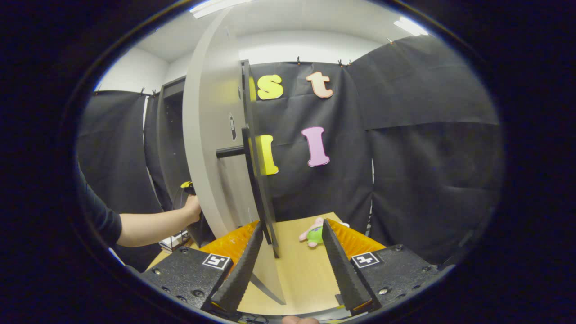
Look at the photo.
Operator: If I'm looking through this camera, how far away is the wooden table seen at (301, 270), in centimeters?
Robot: Depth: 42.3 centimeters.
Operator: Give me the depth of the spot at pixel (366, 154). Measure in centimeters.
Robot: Looks like 91.1 centimeters.
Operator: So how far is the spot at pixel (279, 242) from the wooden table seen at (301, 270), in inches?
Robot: About 9.6 inches.
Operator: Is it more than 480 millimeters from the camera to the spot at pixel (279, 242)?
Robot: yes
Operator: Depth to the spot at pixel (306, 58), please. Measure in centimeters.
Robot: 80.6 centimeters or so.
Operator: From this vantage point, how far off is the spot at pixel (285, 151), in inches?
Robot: It's 36.0 inches away.
